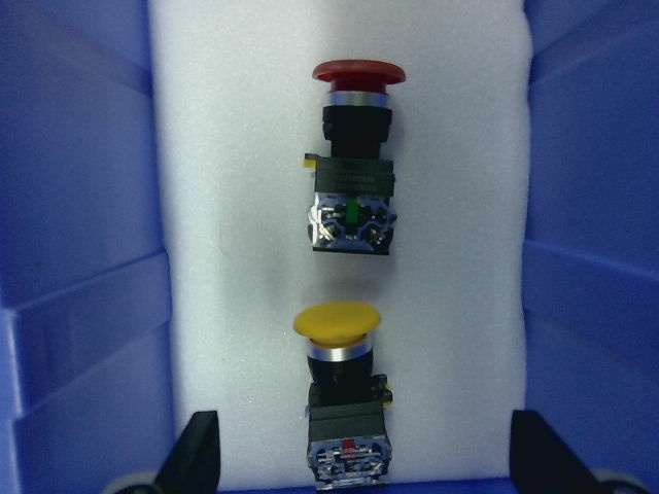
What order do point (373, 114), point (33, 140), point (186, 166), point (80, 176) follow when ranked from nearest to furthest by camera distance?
point (33, 140), point (80, 176), point (373, 114), point (186, 166)

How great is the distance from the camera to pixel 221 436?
0.237 meters

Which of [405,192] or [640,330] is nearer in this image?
[640,330]

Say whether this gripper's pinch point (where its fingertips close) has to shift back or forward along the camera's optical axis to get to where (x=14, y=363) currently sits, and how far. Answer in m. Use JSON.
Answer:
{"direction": "back", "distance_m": 0.037}

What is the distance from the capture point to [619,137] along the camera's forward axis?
15.3cm

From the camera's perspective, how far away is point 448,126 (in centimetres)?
21.9

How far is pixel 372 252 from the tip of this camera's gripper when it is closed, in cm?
6.8

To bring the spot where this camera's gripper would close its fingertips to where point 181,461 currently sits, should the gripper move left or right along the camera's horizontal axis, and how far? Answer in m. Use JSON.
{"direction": "left", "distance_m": 0.049}

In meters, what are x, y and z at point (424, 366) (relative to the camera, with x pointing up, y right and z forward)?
(-0.057, 0.045, 0.232)

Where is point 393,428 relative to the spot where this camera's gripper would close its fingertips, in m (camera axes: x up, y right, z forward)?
(-0.031, 0.018, 0.076)

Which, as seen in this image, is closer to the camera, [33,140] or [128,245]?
[33,140]

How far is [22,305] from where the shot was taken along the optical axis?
12.8 cm

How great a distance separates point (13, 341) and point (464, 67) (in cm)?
20.0

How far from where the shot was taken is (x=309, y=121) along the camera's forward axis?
0.721ft

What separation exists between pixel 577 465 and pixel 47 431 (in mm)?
141

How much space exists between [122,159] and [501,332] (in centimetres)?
18.6

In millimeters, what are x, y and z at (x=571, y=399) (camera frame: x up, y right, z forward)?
(-59, 94, 187)

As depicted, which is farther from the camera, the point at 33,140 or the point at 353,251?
the point at 353,251

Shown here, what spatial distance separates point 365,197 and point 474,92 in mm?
74

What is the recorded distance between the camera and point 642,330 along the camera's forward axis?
14.4cm

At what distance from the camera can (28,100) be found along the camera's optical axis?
5.30 inches

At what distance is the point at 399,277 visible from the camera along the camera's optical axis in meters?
0.228

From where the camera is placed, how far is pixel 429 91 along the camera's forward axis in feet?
0.712

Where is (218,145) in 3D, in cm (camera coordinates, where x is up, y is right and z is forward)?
(4.8, -5.3, 22.1)

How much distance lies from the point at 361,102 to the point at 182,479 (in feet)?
0.469

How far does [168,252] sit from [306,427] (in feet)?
0.358

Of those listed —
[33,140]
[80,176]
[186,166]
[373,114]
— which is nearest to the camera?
[33,140]
